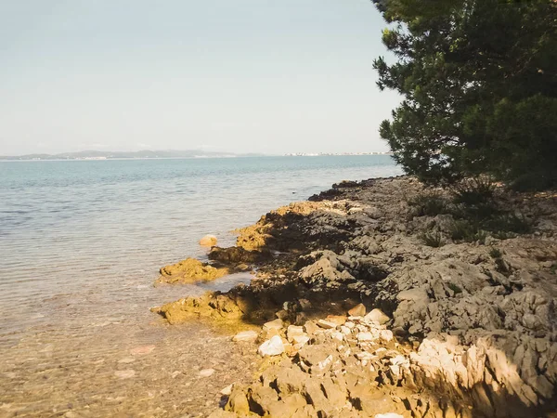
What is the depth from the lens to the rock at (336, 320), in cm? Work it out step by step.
Opposite edges: (325, 319), (346, 319)
Real size across the view ~ 35.6 cm
Size in the image = 346 - 325 = 21 px
Focal length ~ 390 px
Distance from the camera = focal length * real size / size in the image = 390 * 35.6 / 21 = 661.1 cm
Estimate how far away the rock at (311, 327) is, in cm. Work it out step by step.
Opposite edges: (305, 322), (315, 333)
Real size across the view ~ 24.1 cm
Size in the image = sqrt((315 - 305)**2 + (333 - 322)**2) = 15 px
Distance from the camera = focal length * real size / size in the image = 390 * 24.1 / 15 = 626.6 cm
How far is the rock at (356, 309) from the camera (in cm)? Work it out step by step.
Opposite edges: (348, 311), (366, 311)
Real size across the view ~ 31.5 cm
Size in the image = 366 - 348 = 18 px
Distance from the camera = focal length * real size / size in the image = 390 * 31.5 / 18 = 682.5 cm
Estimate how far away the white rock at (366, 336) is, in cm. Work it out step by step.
Opposite edges: (356, 337), (373, 337)
Real size across the view ~ 23.5 cm
Size in the image = 373 - 356 = 17 px
Distance from the camera = focal length * real size / size in the image = 390 * 23.5 / 17 = 539.1 cm
